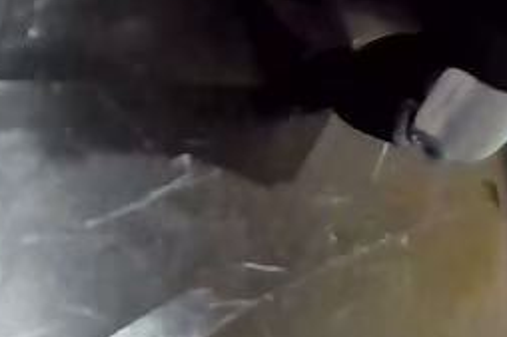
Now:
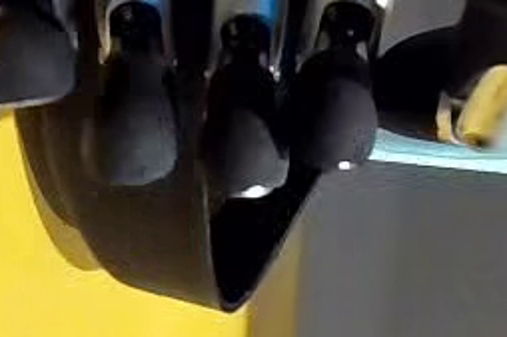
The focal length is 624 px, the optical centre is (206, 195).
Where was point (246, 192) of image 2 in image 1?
moved
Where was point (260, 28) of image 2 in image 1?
moved
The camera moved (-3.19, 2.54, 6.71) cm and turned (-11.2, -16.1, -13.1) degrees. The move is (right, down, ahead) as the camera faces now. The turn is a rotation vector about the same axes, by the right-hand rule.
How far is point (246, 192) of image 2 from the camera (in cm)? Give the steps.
Match in image 1: it moved, so can't triangulate
Estimated depth ≈ 10.9 cm
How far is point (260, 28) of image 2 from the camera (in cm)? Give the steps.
Match in image 1: it moved, so can't triangulate
Estimated depth ≈ 10.7 cm
